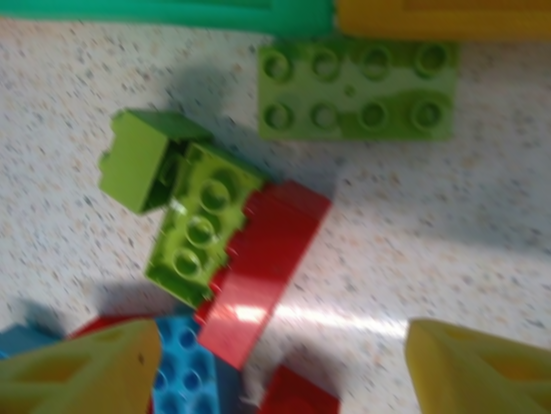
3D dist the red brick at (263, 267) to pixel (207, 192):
4 cm
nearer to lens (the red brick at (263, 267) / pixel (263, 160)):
the red brick at (263, 267)
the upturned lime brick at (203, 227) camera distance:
14 cm
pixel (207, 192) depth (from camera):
13 cm
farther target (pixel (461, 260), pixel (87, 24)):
pixel (87, 24)
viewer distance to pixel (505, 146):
11 cm
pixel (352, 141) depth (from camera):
12 cm
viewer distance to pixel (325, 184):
13 cm
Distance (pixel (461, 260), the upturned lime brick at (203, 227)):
10 cm
